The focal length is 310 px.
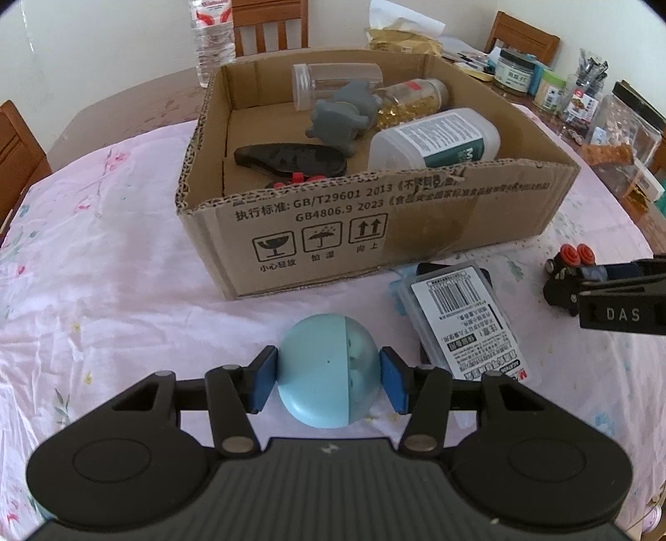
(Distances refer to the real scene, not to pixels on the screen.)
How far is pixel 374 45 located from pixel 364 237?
0.44 m

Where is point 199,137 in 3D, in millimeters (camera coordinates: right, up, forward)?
(-80, 88, 164)

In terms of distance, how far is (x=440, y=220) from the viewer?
16.4cm

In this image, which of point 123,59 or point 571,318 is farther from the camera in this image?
point 123,59

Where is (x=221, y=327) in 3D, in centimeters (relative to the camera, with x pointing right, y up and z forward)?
(-6.2, -2.7, 17.0)

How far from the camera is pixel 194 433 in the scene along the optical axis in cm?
13.6

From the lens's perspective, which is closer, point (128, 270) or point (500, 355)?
point (500, 355)

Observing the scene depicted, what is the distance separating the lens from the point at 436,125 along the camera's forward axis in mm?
160

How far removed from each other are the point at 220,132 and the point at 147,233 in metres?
0.10

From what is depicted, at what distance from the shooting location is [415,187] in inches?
5.50

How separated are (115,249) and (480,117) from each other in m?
0.28

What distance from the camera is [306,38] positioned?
0.90 metres

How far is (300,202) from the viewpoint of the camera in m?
0.13

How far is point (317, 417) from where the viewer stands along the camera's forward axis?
0.13 meters

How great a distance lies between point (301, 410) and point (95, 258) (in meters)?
0.20

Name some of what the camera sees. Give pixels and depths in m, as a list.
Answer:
- cardboard box (375,233): 0.160 m
- smooth pale-blue ball (329,371): 0.134 m
- pink flowered cloth (104,291): 0.178 m

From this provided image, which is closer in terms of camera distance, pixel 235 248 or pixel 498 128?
pixel 235 248

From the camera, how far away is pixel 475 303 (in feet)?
0.52
